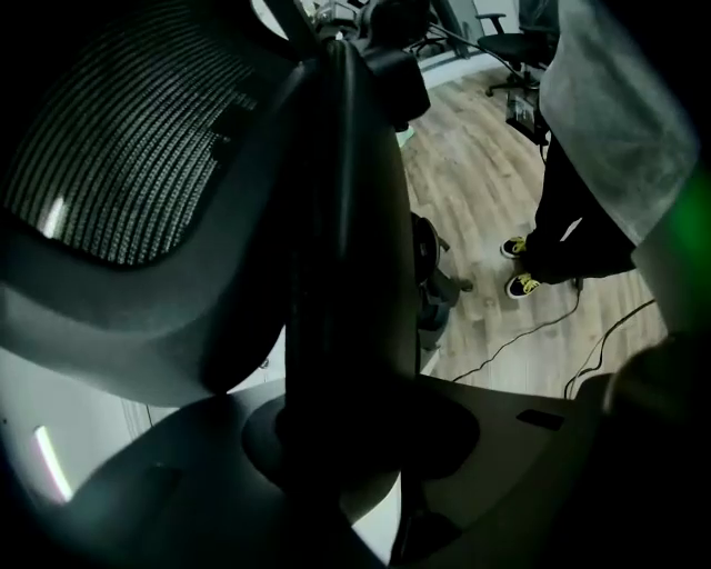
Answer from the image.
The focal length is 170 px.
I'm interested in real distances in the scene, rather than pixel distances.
how far away is pixel (416, 163) from pixel (439, 140)
28 cm
ok so pixel (488, 219) and pixel (416, 163), which one is further away from the camera in this shot
Pixel (416, 163)
So how far away from us is pixel (430, 170) in this picture?
101 cm
What's the distance from my viewpoint to pixel (419, 162)?
107 cm
How far is pixel (439, 140) from me, looking through this camera?
97 cm
depth from camera for pixel (463, 348)
81 cm
How far is pixel (419, 162) to pixel (430, 170)?
13 cm
So how far away from us is pixel (479, 315) in this picture?
78 cm
